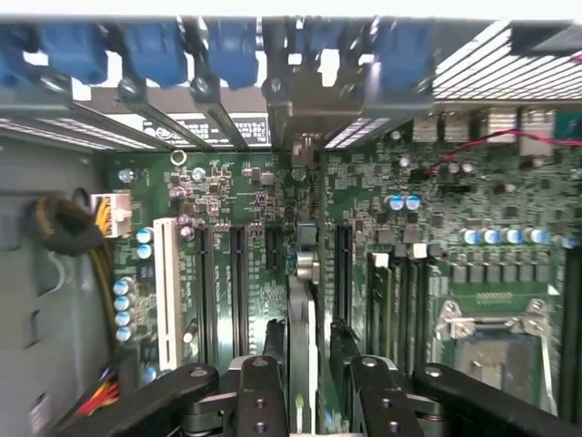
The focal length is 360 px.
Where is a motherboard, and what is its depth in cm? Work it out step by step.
Location: (437, 259)
Endpoints: (117, 296), (565, 260)
Apparent size = √((565 − 117)² + (296 − 260)²) = 449 px
True size ≈ 27.2 cm
Depth = focal length × true size / apparent size = 360 × 27.2 / 449 = 21.8 cm
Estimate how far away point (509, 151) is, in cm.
19.8
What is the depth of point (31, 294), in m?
0.153
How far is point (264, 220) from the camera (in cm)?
21.2
